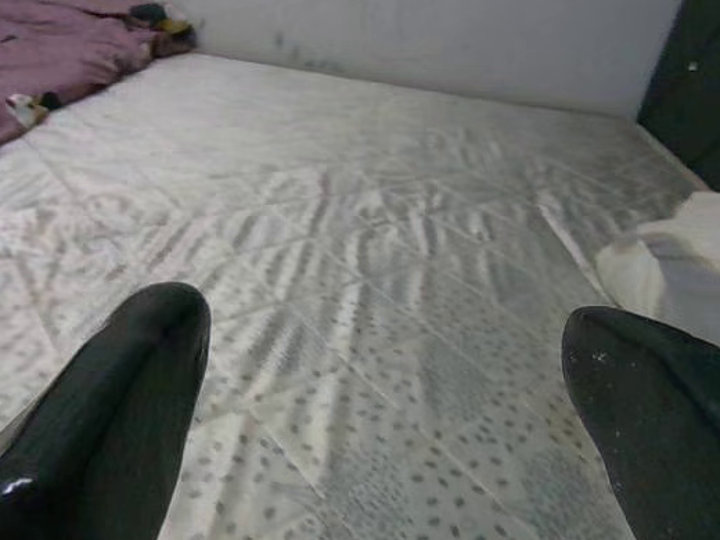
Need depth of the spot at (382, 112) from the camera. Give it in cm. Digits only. 112.7
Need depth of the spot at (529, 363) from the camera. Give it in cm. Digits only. 52.1
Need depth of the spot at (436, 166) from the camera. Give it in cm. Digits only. 91.9
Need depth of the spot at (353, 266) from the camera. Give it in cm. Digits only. 62.4
